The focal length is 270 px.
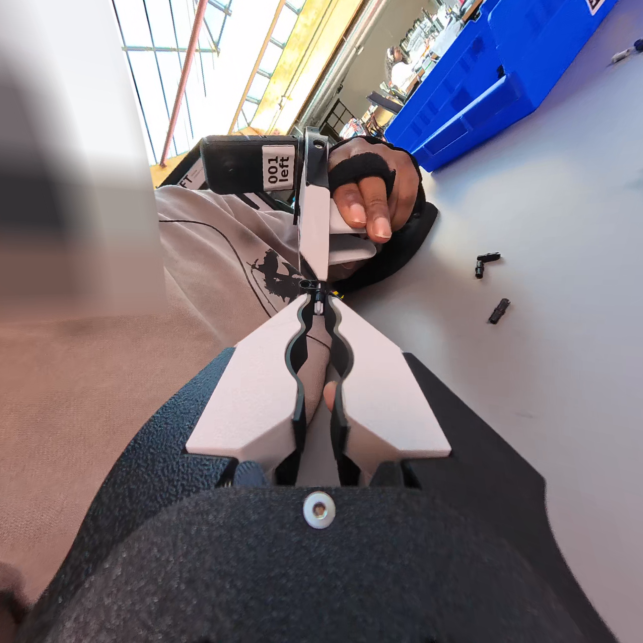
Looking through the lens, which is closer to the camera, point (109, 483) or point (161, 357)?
point (109, 483)

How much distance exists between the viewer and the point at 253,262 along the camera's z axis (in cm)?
34.8

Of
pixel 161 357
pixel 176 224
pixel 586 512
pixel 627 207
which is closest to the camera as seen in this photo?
pixel 586 512

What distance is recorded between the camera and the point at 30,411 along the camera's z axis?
17.4cm

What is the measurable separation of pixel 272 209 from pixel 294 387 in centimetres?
81.6

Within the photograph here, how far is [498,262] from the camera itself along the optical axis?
19.3 cm

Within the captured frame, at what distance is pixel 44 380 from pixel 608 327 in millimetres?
321

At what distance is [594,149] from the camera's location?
186mm

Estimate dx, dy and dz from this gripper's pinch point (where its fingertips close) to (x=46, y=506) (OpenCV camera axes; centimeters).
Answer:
(-16.1, 12.2, 0.5)

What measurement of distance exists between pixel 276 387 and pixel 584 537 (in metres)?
0.11

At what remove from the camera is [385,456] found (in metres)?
0.07

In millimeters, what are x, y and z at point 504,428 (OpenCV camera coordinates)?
(83, 49, 123)

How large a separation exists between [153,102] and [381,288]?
6.61 metres

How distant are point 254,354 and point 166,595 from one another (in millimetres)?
60

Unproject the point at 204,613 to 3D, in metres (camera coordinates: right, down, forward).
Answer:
(-0.017, 0.042, 0.039)

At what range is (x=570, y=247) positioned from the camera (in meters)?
0.15

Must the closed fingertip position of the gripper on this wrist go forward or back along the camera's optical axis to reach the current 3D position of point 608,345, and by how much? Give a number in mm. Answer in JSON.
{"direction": "back", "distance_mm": 43}

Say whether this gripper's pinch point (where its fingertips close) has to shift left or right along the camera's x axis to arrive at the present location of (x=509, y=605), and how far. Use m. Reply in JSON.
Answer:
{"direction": "right", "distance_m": 0.027}

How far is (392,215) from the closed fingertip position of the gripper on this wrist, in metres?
0.12

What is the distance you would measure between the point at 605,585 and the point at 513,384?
0.236 feet

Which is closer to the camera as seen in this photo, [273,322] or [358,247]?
[273,322]

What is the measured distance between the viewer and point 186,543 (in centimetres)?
4.5

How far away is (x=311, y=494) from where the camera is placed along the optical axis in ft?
0.17

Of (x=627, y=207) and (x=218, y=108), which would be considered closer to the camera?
(x=627, y=207)

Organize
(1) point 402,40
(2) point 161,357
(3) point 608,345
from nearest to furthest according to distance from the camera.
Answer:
(3) point 608,345 → (2) point 161,357 → (1) point 402,40

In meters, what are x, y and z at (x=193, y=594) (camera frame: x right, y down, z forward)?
(-0.019, 0.041, 0.040)

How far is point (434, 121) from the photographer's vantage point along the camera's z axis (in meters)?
0.46
